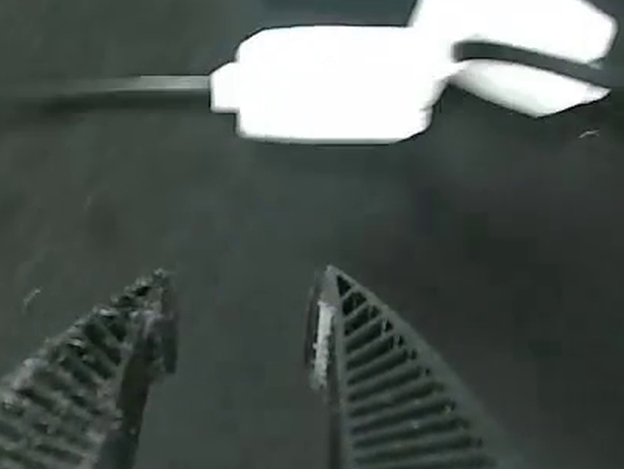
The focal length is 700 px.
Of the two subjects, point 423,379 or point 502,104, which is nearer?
point 423,379

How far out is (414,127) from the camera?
0.664 feet

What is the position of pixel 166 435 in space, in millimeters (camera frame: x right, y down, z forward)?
(-43, 59, 207)

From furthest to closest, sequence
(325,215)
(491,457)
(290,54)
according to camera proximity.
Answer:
(325,215)
(290,54)
(491,457)

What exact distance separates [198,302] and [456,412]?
121 mm

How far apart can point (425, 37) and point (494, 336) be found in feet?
0.301

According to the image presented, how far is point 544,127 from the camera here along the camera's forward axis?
221 millimetres

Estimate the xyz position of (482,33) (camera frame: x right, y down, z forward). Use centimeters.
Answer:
(4.6, -5.4, 19.4)

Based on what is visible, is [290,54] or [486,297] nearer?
[290,54]

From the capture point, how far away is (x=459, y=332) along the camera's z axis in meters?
0.220

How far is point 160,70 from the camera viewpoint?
20.0cm

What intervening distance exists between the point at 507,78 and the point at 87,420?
0.152m

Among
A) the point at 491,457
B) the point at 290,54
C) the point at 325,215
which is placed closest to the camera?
the point at 491,457

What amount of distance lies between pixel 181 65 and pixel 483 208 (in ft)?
0.327

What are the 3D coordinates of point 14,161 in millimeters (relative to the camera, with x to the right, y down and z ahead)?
(-86, -21, 195)

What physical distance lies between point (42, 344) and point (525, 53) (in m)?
0.158

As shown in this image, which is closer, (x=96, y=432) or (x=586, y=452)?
(x=96, y=432)

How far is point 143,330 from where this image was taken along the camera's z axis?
11.6cm

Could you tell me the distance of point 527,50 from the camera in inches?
7.72

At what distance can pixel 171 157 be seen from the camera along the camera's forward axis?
0.202m

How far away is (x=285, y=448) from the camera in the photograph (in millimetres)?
213

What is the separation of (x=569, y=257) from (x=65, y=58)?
0.530ft

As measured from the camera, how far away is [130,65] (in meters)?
0.199
